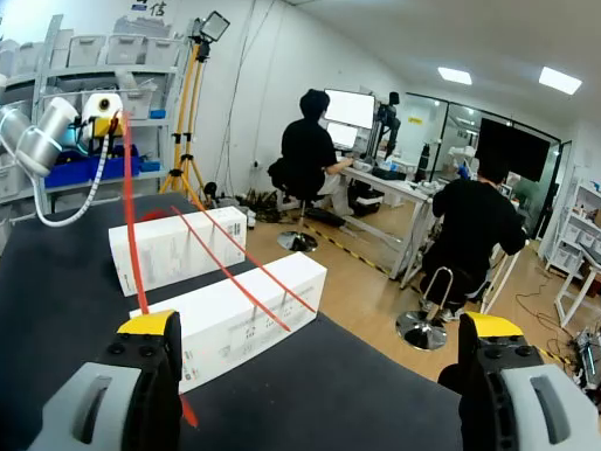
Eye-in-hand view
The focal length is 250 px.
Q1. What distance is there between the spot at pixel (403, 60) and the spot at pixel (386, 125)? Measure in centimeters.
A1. Somewhere around 192.0 cm.

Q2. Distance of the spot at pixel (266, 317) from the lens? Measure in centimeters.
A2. Its depth is about 30.1 cm.

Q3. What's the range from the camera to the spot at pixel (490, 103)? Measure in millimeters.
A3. Somewhere near 3717 mm.

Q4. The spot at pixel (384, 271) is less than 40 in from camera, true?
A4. no

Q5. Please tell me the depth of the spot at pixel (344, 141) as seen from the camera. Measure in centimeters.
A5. Roughly 250.3 cm.

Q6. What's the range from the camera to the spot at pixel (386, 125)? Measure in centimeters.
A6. Maybe 297.6 cm.

